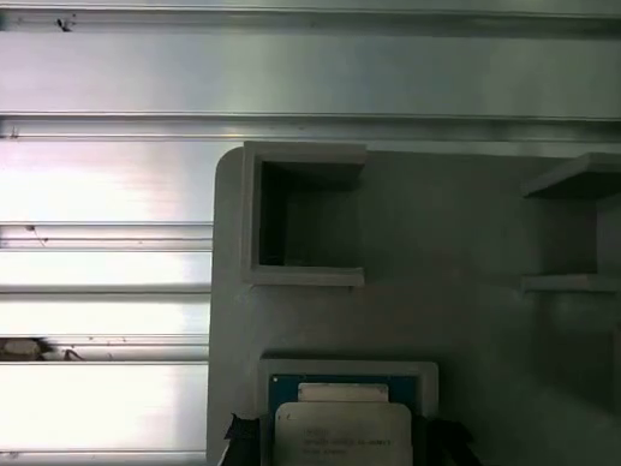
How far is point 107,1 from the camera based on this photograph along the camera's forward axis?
178 mm

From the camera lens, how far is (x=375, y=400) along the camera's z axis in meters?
0.148

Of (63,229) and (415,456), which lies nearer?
(415,456)

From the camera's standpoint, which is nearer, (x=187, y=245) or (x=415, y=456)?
(x=415, y=456)

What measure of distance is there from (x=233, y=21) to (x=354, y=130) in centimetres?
6.0

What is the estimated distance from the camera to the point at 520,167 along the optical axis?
16.7 cm

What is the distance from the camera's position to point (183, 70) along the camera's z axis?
176 mm

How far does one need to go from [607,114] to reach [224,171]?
143 millimetres

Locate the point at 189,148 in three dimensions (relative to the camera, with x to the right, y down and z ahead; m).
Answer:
(-0.043, -0.030, 0.172)

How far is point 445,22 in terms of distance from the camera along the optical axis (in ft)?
0.590

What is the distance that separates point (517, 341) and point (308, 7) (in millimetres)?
142

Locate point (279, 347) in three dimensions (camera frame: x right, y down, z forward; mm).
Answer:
(-11, 39, 160)

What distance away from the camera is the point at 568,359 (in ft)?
0.531

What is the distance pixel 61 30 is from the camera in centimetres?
18.0

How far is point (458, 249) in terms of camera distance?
0.540 ft

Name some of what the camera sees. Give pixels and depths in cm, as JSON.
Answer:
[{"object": "cpu", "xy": [341, 459], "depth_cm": 14.3}]

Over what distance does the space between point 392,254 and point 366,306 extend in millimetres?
20
